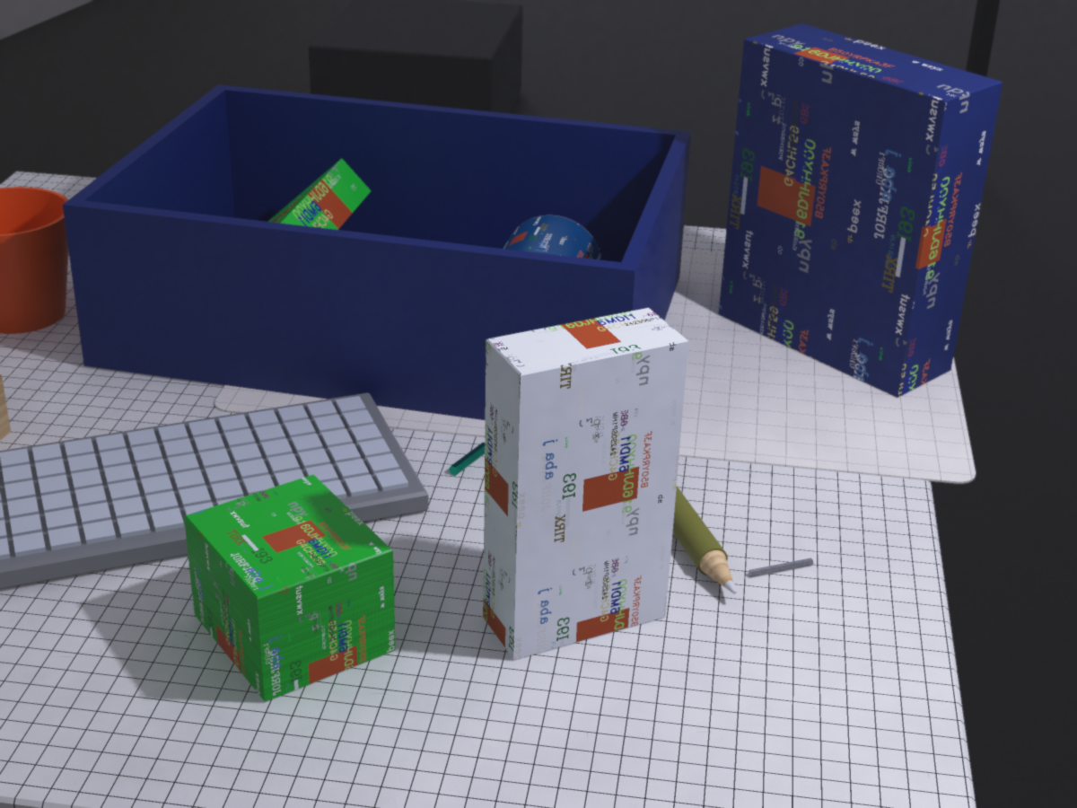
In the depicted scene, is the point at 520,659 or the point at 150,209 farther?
the point at 150,209

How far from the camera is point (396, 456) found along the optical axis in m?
0.957

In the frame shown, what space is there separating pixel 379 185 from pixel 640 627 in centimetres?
52.9

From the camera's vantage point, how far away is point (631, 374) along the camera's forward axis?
758 millimetres

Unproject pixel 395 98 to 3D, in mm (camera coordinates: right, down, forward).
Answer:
(-332, -708, 3599)

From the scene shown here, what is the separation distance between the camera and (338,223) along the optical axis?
44.74 inches

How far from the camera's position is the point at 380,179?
1236mm

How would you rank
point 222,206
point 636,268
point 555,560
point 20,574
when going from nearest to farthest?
1. point 555,560
2. point 20,574
3. point 636,268
4. point 222,206

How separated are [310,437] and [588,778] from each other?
12.77 inches

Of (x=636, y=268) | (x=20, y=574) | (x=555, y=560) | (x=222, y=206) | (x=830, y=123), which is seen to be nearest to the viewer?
(x=555, y=560)

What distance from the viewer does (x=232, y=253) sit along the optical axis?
3.304 ft

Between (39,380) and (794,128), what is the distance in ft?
1.784

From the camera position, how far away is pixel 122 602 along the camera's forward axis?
2.779 feet

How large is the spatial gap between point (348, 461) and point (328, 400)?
0.082 metres

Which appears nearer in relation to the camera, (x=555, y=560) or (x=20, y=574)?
(x=555, y=560)

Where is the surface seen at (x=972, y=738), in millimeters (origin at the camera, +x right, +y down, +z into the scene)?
(533, 411, 1908)

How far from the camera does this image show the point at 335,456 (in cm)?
95.0

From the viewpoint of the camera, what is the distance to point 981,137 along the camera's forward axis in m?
1.009

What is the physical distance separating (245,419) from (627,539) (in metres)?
0.298

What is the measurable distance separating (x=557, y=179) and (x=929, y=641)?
51.4 centimetres

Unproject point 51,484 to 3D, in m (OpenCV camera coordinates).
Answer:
(-0.287, 0.047, 0.914)

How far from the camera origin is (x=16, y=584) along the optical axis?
2.797 feet
